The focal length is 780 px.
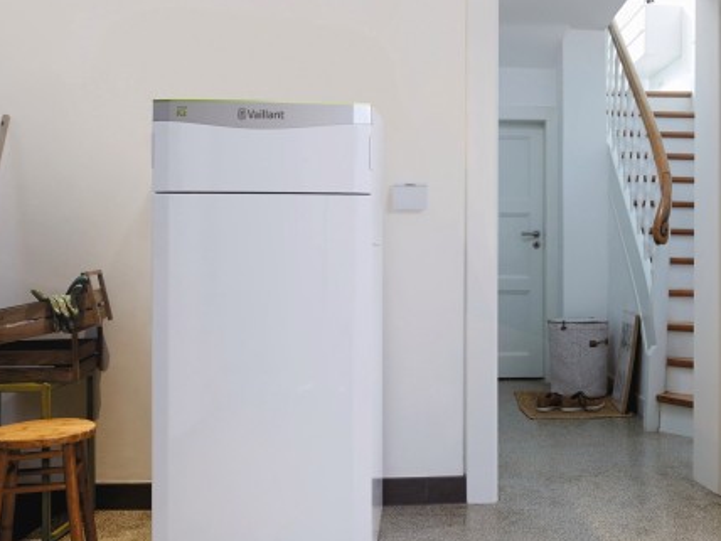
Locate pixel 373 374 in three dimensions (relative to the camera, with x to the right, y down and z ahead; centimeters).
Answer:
(4, 28, 211)

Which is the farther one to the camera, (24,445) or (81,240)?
(81,240)

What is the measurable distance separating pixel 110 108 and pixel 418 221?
44.5 inches

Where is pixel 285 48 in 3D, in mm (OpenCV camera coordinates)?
(-257, -774, 2739)

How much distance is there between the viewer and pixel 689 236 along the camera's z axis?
14.0 feet

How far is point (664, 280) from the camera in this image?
3977 mm

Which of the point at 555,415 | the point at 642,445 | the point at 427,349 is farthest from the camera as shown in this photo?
the point at 555,415

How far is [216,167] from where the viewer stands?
198 centimetres

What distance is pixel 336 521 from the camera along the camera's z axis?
203cm

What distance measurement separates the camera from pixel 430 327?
2737 millimetres

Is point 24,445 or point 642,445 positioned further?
point 642,445

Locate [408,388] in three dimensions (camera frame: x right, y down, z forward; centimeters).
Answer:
(17, 42, 274)

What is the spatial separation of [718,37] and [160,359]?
2.23 m

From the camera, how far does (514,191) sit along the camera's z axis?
5706mm

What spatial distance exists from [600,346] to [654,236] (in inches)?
41.6

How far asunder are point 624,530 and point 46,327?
1.91 metres

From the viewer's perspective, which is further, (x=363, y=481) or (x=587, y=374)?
(x=587, y=374)

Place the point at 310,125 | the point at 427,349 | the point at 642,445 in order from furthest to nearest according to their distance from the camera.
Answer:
1. the point at 642,445
2. the point at 427,349
3. the point at 310,125

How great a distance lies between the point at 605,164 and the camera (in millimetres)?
5192

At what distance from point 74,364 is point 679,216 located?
345 cm

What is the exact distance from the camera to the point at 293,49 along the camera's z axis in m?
2.74

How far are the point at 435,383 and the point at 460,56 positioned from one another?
3.81 feet

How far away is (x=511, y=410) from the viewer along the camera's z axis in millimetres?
4414
